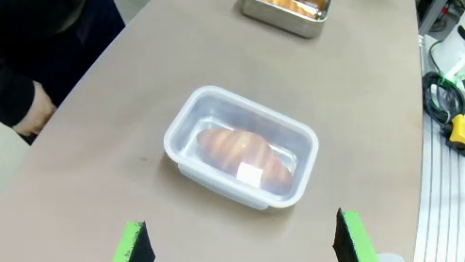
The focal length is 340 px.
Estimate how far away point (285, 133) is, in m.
0.487
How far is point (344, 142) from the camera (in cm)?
54.4
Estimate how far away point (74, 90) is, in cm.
51.8
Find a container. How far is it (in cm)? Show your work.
Position in the image: (252, 181)
Endpoints: (174, 119), (307, 179)
Apparent size = √((307 - 174)² + (179 - 119)²) = 146 px
True size ≈ 19.7 cm
Distance from the camera = focal length × true size / apparent size = 340 × 19.7 / 146 = 45.9 cm
